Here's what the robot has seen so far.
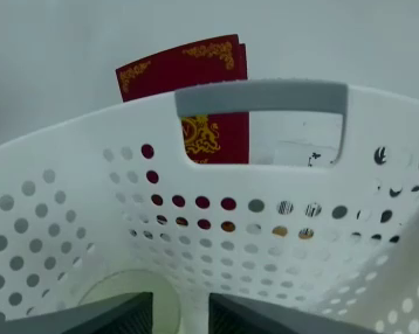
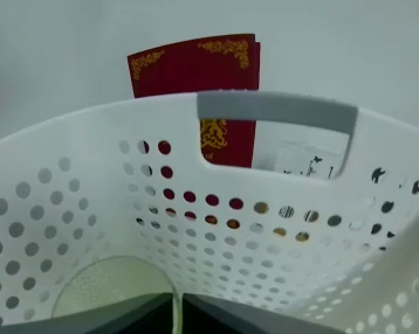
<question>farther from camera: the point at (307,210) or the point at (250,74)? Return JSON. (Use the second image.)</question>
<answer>{"value": "point at (250,74)"}</answer>
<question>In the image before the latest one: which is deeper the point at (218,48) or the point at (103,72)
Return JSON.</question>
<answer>{"value": "point at (103,72)"}</answer>
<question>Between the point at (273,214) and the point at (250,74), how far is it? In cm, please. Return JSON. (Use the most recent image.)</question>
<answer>{"value_cm": 15.7}</answer>
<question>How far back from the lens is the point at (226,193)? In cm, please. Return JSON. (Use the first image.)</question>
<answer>{"value_cm": 9.4}</answer>
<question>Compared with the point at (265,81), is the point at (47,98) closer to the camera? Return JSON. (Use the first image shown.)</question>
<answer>{"value": false}</answer>
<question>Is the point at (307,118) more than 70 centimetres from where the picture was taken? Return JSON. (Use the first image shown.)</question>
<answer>{"value": false}</answer>
